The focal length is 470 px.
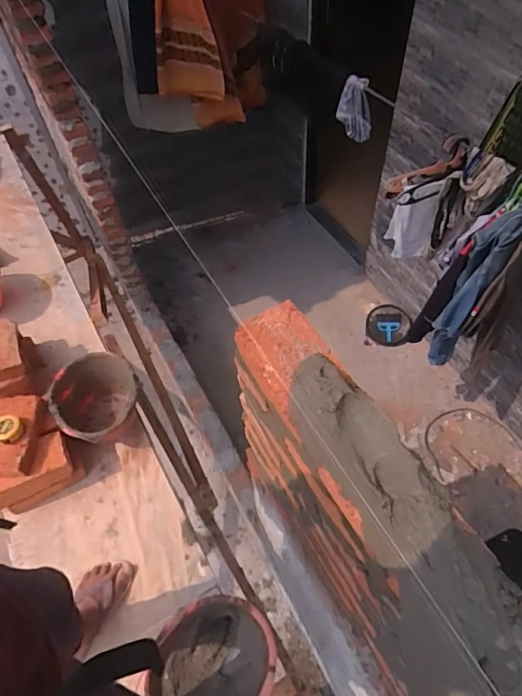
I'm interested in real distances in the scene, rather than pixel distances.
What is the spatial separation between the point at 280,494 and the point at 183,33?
198.9 cm

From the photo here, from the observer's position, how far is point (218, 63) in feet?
6.909

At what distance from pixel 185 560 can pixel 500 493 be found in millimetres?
1842

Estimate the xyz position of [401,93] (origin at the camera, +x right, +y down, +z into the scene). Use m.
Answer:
(0.634, -1.144, 2.061)

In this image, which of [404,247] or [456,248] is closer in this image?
[456,248]

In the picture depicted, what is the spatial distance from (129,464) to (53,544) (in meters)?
0.259

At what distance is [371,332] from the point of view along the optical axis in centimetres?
289.6

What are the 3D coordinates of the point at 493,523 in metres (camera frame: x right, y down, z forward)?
(1.144, 0.862, 2.346)

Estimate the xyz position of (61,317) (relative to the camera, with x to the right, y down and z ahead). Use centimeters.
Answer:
(-67.1, -10.3, 161.1)

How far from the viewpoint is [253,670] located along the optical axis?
0.987m

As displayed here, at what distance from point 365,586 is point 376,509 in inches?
7.90

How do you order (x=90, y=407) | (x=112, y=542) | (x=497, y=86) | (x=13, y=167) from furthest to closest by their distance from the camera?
(x=13, y=167), (x=497, y=86), (x=90, y=407), (x=112, y=542)

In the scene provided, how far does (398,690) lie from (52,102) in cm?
215.9

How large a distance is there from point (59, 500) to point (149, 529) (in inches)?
10.36

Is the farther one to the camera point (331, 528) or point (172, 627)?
point (172, 627)

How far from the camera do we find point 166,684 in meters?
0.976

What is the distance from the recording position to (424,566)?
0.478 m

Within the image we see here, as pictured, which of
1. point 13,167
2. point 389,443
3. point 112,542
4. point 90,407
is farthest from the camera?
point 13,167

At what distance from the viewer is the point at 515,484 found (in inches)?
94.33

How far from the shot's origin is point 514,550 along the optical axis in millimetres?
1867

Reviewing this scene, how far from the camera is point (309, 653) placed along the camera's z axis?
2.065 metres

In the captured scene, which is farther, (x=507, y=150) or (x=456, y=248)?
(x=507, y=150)

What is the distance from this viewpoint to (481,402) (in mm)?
2633
